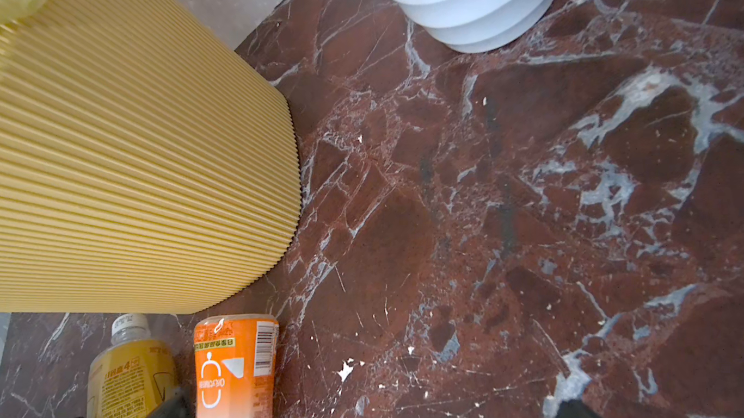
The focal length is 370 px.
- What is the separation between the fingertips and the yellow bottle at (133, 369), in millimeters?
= 297
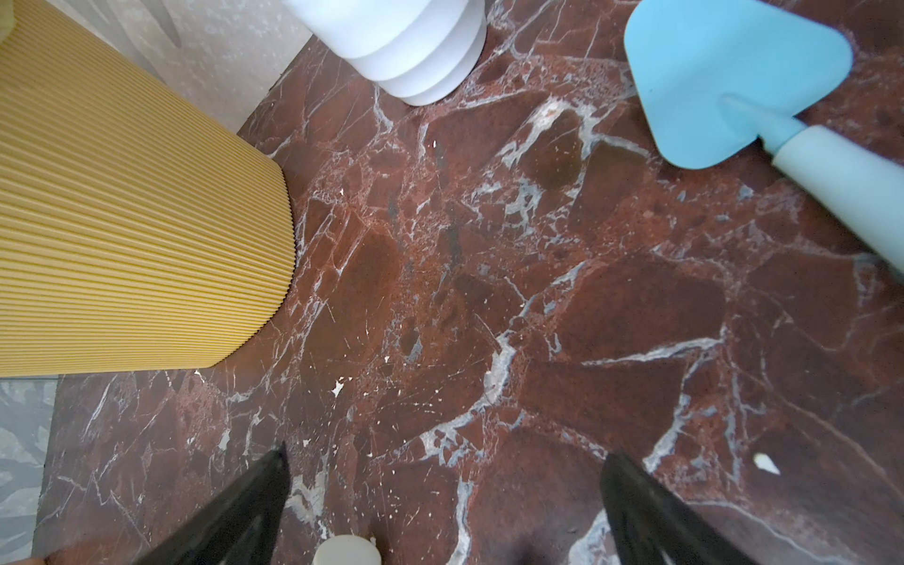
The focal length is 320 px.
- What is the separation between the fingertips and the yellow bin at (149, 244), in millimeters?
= 238
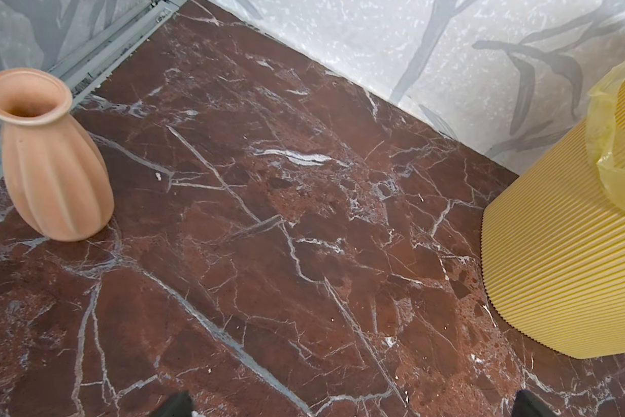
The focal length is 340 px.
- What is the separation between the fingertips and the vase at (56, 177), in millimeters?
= 237
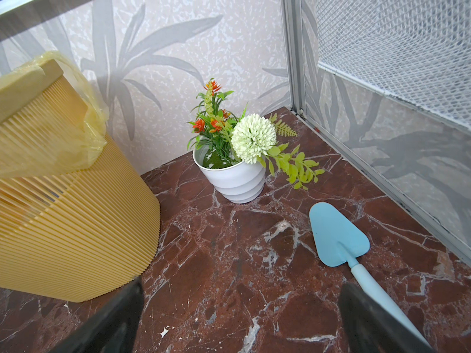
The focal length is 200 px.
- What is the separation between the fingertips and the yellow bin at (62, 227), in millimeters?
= 261
